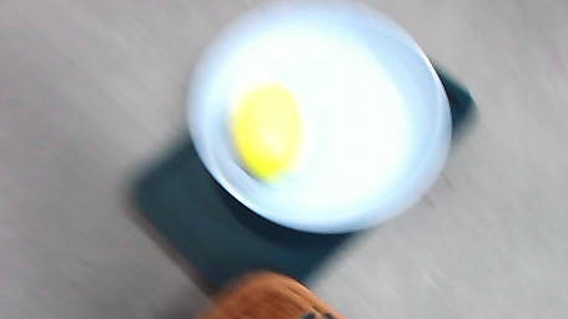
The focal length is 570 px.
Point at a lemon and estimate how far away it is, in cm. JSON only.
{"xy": [265, 119], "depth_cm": 42.7}
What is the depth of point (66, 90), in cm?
51.5
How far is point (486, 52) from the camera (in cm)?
52.1
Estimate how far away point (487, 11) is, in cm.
53.9
